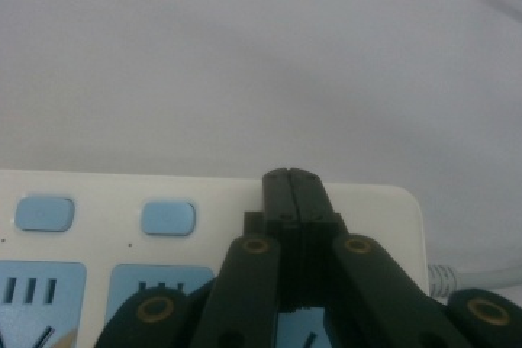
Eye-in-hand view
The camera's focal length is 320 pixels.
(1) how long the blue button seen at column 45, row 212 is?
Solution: about 0.019 m
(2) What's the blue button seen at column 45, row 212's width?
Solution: about 0.012 m
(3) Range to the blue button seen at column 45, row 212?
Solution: about 0.106 m
